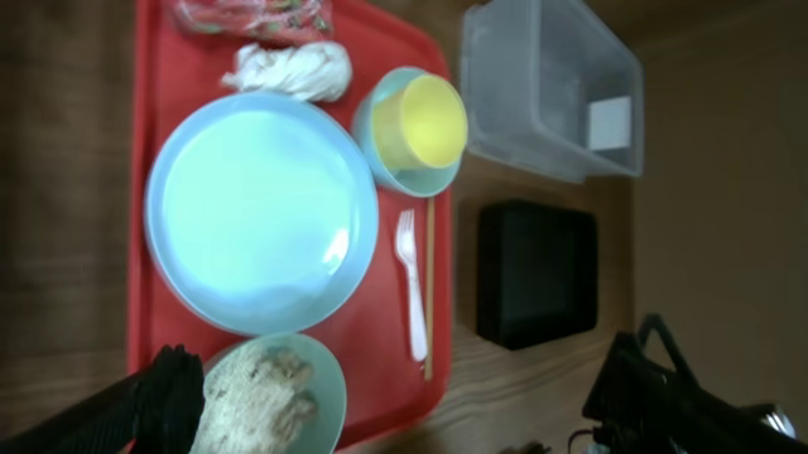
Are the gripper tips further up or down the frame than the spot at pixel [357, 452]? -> In the frame, the gripper tips appear further up.
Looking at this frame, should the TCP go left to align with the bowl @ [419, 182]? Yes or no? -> no
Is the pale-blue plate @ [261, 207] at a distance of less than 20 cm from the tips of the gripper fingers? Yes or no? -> no
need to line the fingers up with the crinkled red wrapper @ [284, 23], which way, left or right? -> Should be left.
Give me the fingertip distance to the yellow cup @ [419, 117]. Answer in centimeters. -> 26.1 cm away.
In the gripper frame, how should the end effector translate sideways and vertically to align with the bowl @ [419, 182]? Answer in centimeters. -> The sideways and vertical offset from the gripper's axis to the bowl @ [419, 182] is 1.4 cm to the right and 5.9 cm down.
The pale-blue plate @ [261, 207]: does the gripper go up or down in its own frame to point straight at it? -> For pointing at the pale-blue plate @ [261, 207], the required vertical shift in the gripper frame is down.
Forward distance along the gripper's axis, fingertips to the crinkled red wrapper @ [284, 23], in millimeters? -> 298 mm or so.
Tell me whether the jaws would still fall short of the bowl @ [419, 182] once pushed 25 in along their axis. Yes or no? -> no
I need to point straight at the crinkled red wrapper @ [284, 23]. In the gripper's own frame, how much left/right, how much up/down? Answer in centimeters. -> Shift 9.7 cm to the left and 7.6 cm up.
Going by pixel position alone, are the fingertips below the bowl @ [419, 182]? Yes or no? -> Yes.
